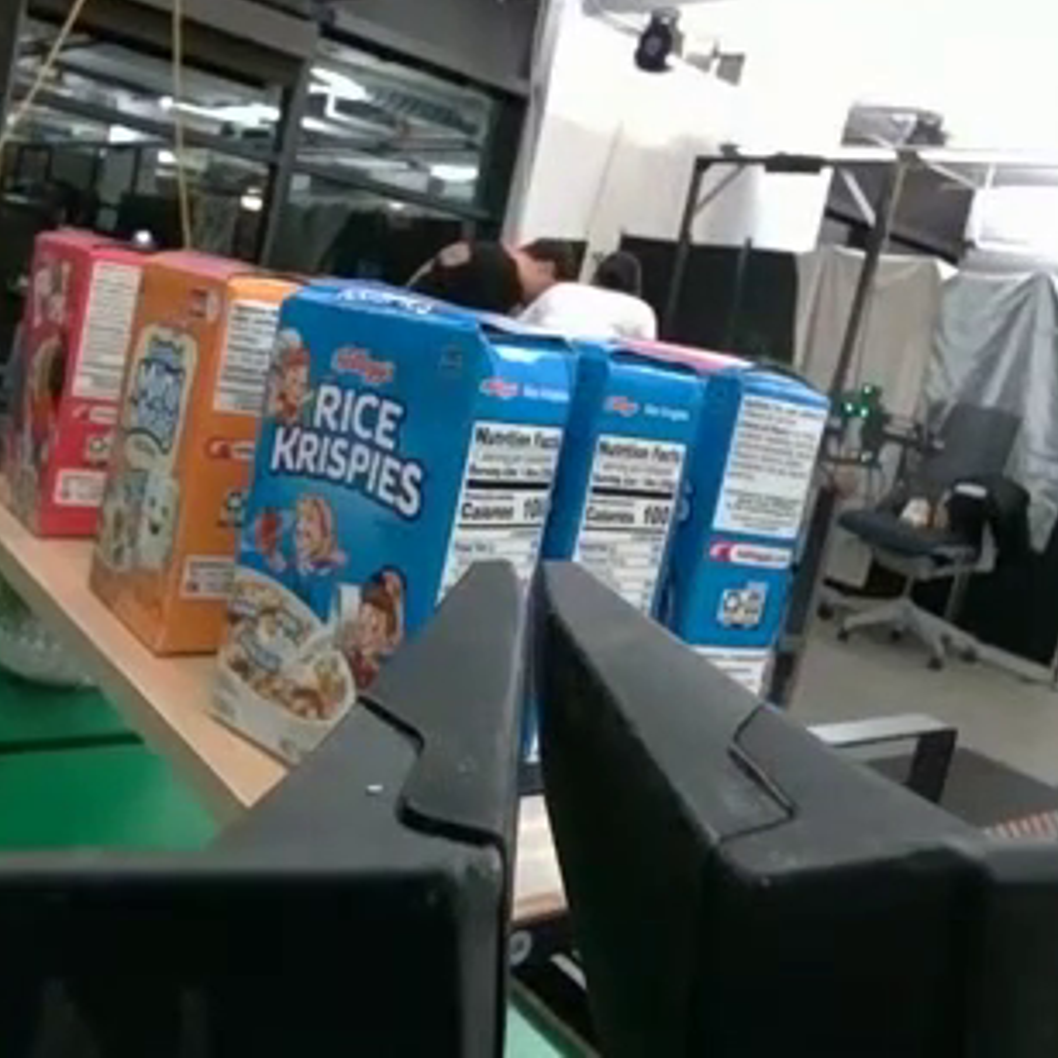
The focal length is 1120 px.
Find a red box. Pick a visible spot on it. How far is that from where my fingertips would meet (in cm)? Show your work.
Where the fingertips would meet: at (550, 624), depth ≈ 10.9 cm
Red box: at (84, 280), depth ≈ 44.6 cm
Ahead = object depth - fingertip depth = 44.6 - 10.9 = 33.7 cm
Right of the fingertips ≈ -15.3 cm
Down from the fingertips ≈ -7.9 cm
Straight-line distance = sqrt(ahead^2 + right^2 + down^2) = sqrt(33.7^2 + (-15.3)^2 + (-7.9)^2) = 37.8 cm
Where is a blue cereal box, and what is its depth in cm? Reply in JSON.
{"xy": [415, 391], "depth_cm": 26.9}
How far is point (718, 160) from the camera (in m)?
4.597
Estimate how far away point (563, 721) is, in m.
0.091
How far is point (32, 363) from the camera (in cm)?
48.6
